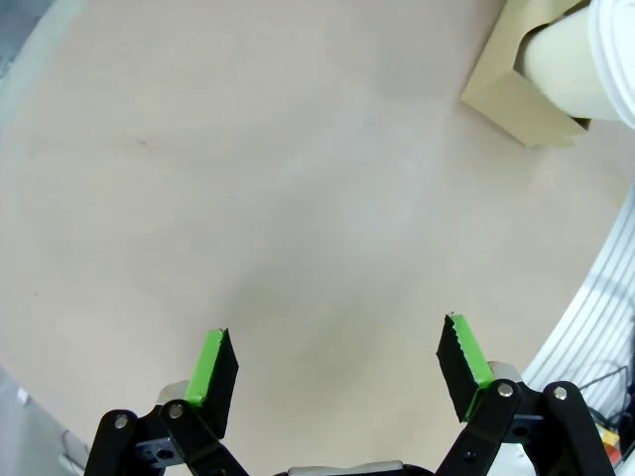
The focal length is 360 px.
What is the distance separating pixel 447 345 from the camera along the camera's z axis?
12.4 centimetres

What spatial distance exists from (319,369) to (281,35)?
0.298m

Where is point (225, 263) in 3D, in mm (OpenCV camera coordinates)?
(-77, 17, 296)

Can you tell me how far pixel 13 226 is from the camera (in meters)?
0.282

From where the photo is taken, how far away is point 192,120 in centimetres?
28.2

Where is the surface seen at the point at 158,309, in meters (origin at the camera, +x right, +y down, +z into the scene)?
(-0.142, 0.060, 0.297)

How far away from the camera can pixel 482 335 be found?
315mm

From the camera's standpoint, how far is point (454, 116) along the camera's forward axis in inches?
11.48

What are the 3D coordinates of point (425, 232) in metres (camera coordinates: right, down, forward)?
(0.093, -0.009, 0.301)

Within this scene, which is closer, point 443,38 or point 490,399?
point 490,399

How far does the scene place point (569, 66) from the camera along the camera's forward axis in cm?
17.2

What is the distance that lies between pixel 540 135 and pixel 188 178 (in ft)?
0.987

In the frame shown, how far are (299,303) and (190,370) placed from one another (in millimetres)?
121

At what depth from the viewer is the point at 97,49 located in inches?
10.60

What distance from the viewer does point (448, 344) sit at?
122mm

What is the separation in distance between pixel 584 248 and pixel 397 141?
0.239m

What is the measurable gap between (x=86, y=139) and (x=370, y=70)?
0.266 meters

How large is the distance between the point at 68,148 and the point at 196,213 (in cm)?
15.1

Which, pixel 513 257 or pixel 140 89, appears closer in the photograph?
pixel 140 89

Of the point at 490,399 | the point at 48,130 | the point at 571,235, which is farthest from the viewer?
the point at 571,235

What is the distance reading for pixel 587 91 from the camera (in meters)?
0.169

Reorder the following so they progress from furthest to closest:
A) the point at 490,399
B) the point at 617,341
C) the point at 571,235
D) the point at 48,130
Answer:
the point at 617,341
the point at 571,235
the point at 48,130
the point at 490,399

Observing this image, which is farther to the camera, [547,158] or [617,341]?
[617,341]
